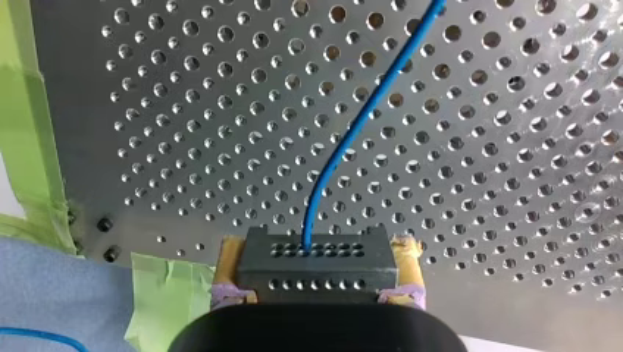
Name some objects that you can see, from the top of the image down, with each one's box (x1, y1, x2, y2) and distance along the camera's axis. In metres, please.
1. perforated metal plate: [34, 0, 623, 351], 0.281 m
2. green masking tape: [0, 0, 76, 254], 0.305 m
3. green masking tape: [125, 254, 215, 352], 0.365 m

